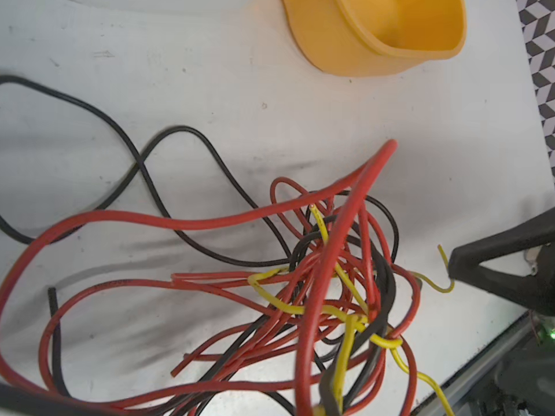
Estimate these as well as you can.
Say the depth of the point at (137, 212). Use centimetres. 22.2
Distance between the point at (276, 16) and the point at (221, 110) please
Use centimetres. 9.9
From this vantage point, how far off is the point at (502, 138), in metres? 0.527
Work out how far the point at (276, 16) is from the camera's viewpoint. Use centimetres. 31.2
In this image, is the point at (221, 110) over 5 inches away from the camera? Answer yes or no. Yes
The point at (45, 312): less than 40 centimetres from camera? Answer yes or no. Yes
